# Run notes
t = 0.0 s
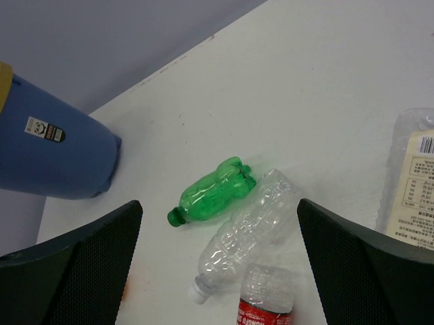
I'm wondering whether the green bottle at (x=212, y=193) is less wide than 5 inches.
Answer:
Yep.
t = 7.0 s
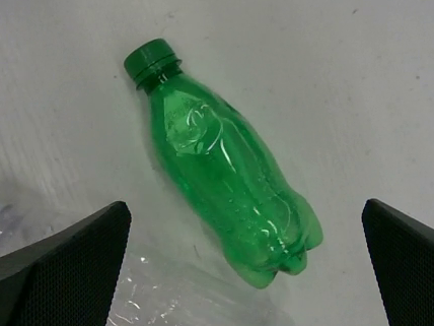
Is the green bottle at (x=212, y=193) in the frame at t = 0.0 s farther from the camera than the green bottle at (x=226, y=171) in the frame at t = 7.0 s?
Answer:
Yep.
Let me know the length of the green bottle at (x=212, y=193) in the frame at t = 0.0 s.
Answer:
6.3 inches.
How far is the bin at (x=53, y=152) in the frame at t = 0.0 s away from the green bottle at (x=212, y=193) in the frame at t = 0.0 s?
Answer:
13.4 inches.
